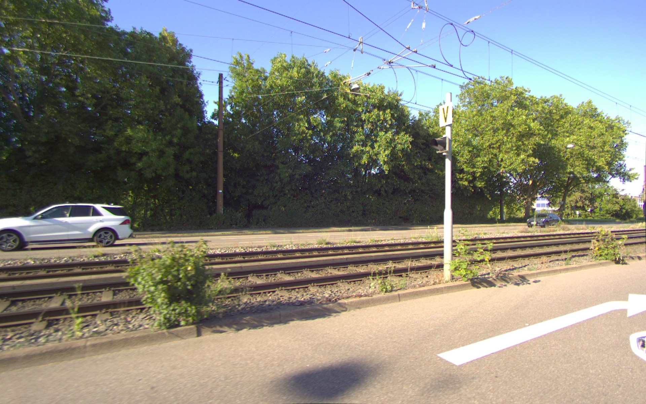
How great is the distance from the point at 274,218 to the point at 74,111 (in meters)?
15.6

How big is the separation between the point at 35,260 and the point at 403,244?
10715 millimetres

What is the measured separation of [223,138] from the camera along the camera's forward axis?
26741 millimetres

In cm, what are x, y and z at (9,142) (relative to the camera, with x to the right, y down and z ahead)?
(-1738, -326, 1823)

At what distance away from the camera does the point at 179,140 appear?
78.6 ft

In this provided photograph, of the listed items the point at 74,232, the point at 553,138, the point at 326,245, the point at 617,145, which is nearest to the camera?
the point at 326,245

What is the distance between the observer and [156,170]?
2096cm

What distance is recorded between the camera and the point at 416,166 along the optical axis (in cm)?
3488

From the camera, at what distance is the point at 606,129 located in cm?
5000

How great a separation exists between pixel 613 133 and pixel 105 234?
64.9m

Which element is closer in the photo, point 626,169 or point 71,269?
point 71,269

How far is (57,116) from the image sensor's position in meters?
21.6

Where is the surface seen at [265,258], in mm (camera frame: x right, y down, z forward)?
(-1633, 1418, 9026)

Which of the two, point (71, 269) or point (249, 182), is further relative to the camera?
point (249, 182)

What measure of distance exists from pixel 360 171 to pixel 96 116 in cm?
2227

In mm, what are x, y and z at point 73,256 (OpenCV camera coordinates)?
(-6843, 1351, 9014)

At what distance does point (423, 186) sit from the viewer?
36.9 m

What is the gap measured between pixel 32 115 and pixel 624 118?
73831mm

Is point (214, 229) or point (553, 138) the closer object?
point (214, 229)

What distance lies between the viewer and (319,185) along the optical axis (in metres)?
31.1

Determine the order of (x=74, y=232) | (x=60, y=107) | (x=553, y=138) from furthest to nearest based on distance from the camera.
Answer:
(x=553, y=138) > (x=60, y=107) > (x=74, y=232)

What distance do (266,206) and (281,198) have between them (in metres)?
2.19

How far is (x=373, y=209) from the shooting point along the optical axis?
3390cm
